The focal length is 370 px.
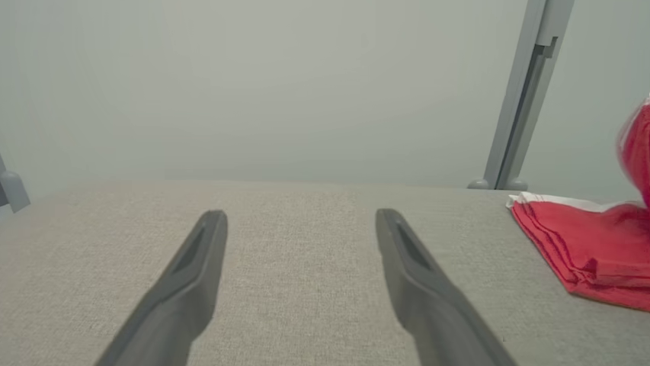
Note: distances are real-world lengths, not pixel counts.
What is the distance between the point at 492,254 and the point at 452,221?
0.057 m

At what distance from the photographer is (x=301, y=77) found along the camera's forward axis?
26.50 inches

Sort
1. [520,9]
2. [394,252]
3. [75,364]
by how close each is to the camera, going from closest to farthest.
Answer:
[394,252] → [75,364] → [520,9]

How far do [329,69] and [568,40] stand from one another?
0.408m

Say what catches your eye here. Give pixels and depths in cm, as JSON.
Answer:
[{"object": "garment", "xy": [619, 248], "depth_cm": 30.1}]

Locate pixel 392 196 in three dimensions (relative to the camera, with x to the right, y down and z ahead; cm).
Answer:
(7.4, 1.5, 41.8)

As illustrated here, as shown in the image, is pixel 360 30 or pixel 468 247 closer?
pixel 468 247

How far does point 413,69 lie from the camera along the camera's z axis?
2.184 ft

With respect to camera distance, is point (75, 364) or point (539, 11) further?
point (539, 11)

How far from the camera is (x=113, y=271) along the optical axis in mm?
285

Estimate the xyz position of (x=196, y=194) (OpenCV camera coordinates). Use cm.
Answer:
(-14.5, 1.3, 41.5)

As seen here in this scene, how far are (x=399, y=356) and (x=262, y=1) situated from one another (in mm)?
593

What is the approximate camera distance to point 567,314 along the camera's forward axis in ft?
0.832

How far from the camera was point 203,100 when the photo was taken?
691mm

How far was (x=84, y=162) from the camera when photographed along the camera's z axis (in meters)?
0.745

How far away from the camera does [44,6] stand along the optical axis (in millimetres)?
629

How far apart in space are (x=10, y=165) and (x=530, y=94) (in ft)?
3.432

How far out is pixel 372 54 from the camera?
2.155ft
